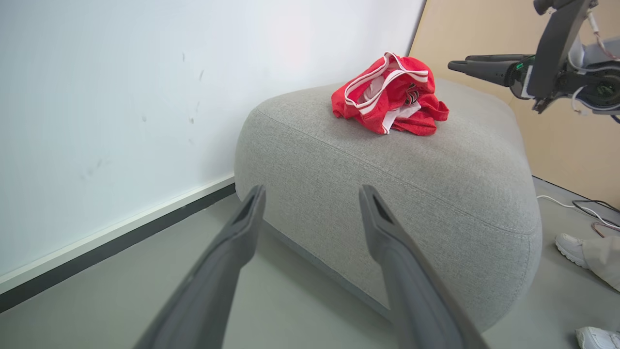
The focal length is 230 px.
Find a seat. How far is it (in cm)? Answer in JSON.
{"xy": [411, 194], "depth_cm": 33.0}
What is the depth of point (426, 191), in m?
0.33
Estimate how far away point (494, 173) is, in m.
0.35
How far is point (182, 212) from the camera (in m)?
0.58
